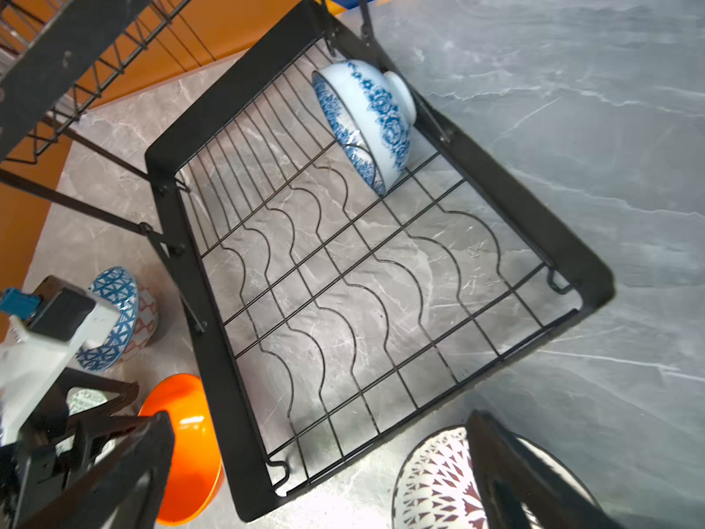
Q1. Work out how far the surface at x=495, y=430 is from the surface at x=202, y=56.
A1. 65.8 cm

Q2. Seen from the camera, which is farther off, the white-blue floral bowl located at x=368, y=119 or the surface at x=235, y=190?
A2. the surface at x=235, y=190

Q3. Quick one: how much further out is the surface at x=431, y=266 than the lattice bowl located at x=433, y=481?
A3. 8.1 cm

Q4. Estimate the distance that separates the white-blue floral bowl located at x=368, y=119 and the surface at x=235, y=190.
A4. 24.0 cm

Q5. whats closer to the camera the surface at x=75, y=383 or the surface at x=202, y=56
A5. the surface at x=75, y=383

Q6. depth check: the surface at x=657, y=252 vs the surface at x=495, y=430, which is farther
A6. the surface at x=657, y=252

